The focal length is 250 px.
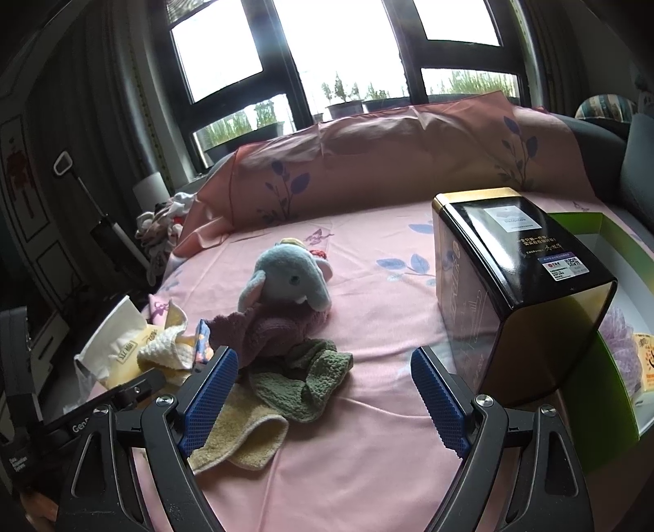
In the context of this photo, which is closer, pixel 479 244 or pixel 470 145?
pixel 479 244

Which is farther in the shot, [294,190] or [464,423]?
[294,190]

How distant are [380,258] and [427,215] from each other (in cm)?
15.4

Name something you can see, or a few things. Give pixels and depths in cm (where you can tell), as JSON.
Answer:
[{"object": "elephant", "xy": [290, 278], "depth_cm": 23.4}, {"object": "black-and-gold tin", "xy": [515, 287], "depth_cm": 9.3}, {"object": "long pink pillow", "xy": [388, 164], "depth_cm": 49.9}, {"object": "towel", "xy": [241, 434], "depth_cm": 17.0}, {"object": "green cloth", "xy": [311, 377], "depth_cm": 20.4}, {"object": "open green box", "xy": [605, 368]}]

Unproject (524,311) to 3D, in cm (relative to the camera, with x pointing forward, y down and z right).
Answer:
(8.5, 1.4, 8.8)

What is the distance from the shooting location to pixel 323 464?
15.5cm

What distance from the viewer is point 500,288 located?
97 mm

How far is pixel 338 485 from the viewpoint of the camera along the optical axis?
0.455ft

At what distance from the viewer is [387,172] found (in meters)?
0.50

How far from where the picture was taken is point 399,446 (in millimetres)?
153

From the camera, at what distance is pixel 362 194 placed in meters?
0.53

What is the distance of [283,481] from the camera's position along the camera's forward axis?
0.15 m

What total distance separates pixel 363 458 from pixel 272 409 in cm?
8.6

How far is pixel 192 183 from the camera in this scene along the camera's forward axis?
44.80 inches

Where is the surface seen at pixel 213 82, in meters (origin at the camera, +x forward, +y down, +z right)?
(0.937, -1.050, -0.589)

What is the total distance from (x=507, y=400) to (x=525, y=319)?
98mm

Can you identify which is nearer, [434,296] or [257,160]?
[434,296]

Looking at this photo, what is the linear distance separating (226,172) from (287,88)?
715mm
